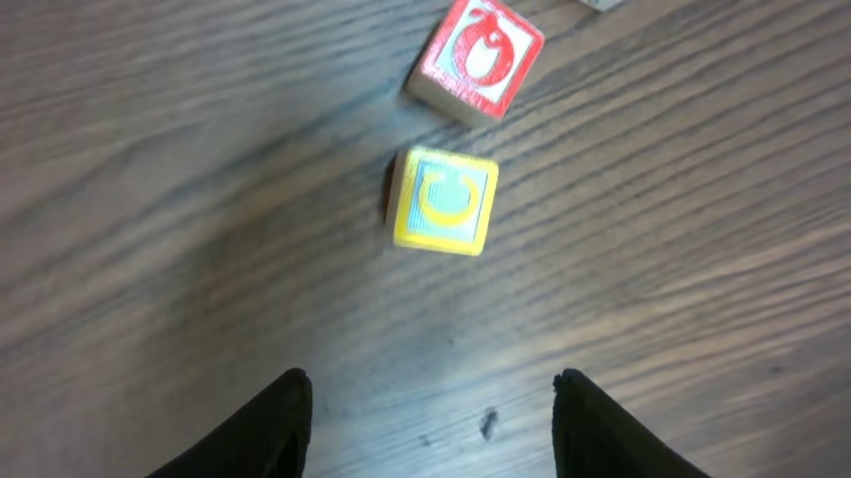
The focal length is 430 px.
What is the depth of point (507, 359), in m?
0.182
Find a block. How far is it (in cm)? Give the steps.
Location: (444, 181)
Edges: (432, 250), (449, 152)
Apparent size = sqrt((449 - 432)^2 + (250 - 152)^2) = 99 px
Real size ≈ 3.1 cm
Depth = focal length * real size / apparent size = 430 * 3.1 / 99 = 13.5 cm
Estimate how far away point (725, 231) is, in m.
0.188
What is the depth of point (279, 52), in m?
0.147
